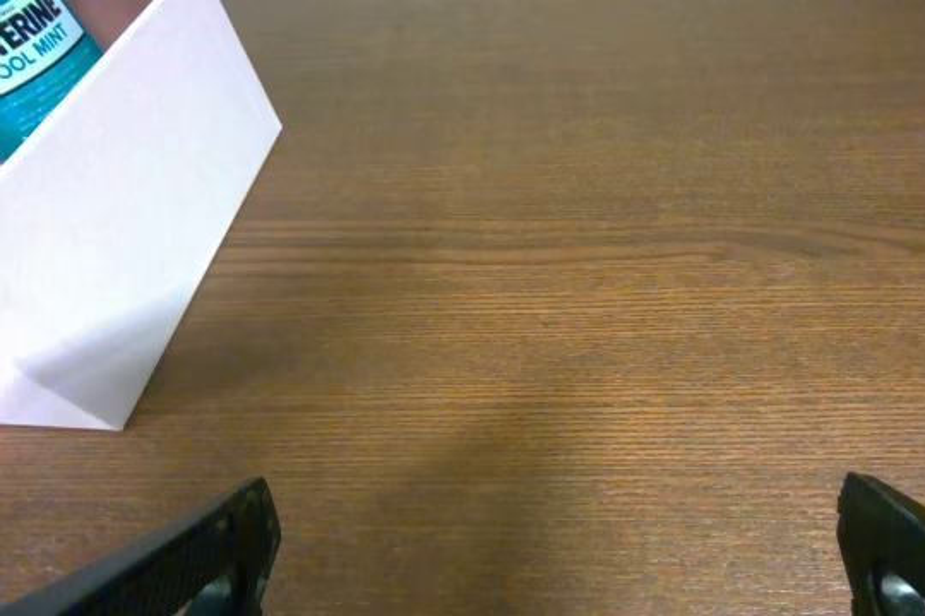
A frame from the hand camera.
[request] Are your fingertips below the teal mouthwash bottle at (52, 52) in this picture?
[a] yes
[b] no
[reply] [a]
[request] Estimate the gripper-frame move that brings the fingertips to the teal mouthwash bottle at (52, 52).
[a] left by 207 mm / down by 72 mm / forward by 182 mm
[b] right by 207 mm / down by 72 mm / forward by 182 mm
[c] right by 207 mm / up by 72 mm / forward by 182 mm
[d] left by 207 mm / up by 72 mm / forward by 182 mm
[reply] [d]
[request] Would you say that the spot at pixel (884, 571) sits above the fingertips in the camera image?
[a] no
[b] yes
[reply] [a]
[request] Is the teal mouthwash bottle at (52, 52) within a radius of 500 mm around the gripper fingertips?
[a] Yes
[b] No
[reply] [a]
